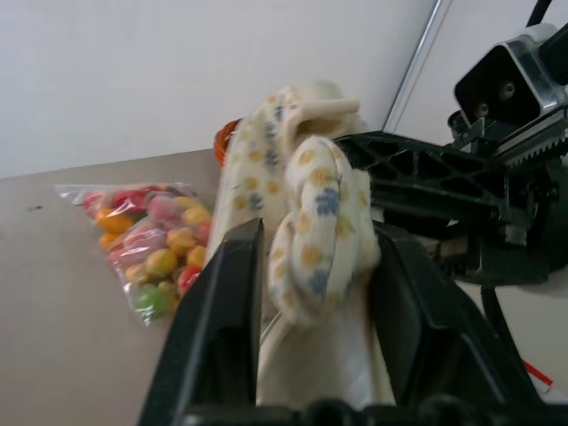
Is the camera more than 34 centimeters away from the spot at pixel (505, 118)? (yes/no)
no
Is the camera more than 8 centimeters away from the spot at pixel (524, 250)? (yes/no)
yes
Is the camera more than 230 centimeters away from the spot at pixel (432, 42)? (yes/no)
no
Is the camera more than 6 centimeters away from the spot at pixel (532, 161)? (yes/no)
yes
Is the camera more than 7.2 centimeters away from the spot at pixel (452, 226)? (yes/no)
yes
Is the camera more than 6.2 centimeters away from the spot at pixel (411, 196)? (yes/no)
yes
From the camera's point of view, is the spot at pixel (352, 333) more than 15 centimeters away? (yes/no)
no
What's the straight distance from the spot at pixel (532, 161) over to the spot at pixel (352, 333)? Use cm.
8.3
